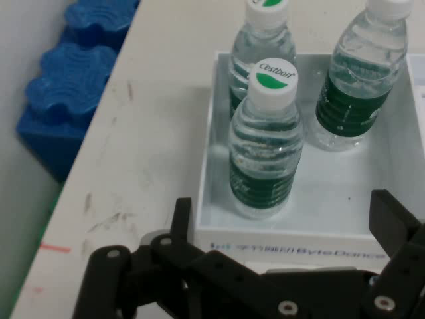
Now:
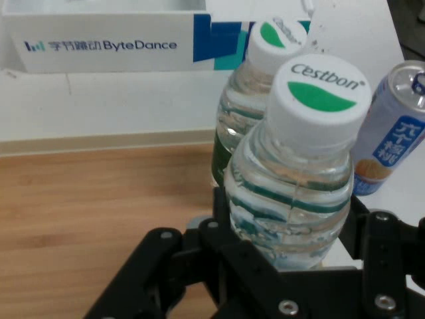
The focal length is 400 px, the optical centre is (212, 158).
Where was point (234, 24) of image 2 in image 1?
out of view
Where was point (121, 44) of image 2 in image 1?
[319, 251]
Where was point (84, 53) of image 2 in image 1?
[273, 252]
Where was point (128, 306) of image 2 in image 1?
on the gripper
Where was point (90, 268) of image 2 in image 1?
out of view
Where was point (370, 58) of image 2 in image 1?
out of view
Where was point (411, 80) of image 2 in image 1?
out of view
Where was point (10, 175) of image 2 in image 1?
out of view
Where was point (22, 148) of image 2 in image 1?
out of view
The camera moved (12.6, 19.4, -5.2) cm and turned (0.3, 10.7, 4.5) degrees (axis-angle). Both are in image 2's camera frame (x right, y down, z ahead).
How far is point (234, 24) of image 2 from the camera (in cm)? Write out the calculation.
In image 1: out of view, so can't triangulate
Depth ≈ 40.1 cm
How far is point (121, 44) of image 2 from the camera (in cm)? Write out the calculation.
In image 1: (319, 251)
Lens distortion: small
With the camera's turn undone = (319, 251) rotated by (-0.3, -10.7, -4.5) degrees = (249, 245)
Shift in y = 245 - 44 = 201 px
Pixels from centre = 245 - 158 = 87 px
Depth = (focal length × move down - pixels from centre × move ahead) / shift = (400 × 19.4 - 87 × (-5.2)) / 201 = (7760 - (-452.4)) / 201 = 8212.4 / 201 = 40.9 cm
